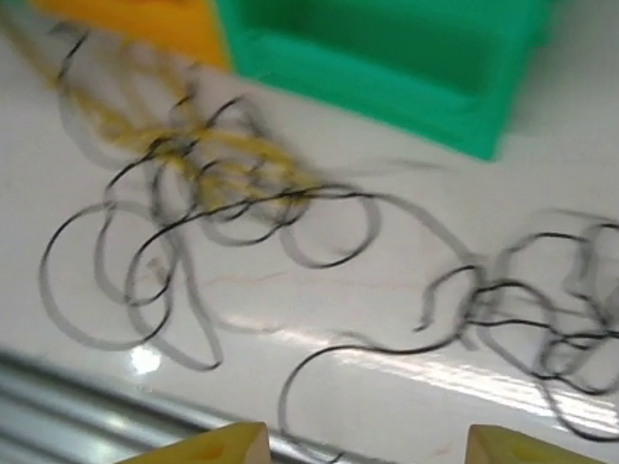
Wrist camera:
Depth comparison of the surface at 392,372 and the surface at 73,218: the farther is the surface at 73,218.
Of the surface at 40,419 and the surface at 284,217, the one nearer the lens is the surface at 284,217.
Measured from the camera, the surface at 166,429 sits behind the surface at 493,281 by 8.6 cm.
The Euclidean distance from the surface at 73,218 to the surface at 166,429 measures 13.4 cm.
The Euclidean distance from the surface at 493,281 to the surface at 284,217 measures 10.7 cm.
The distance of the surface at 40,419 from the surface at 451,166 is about 30.6 cm.
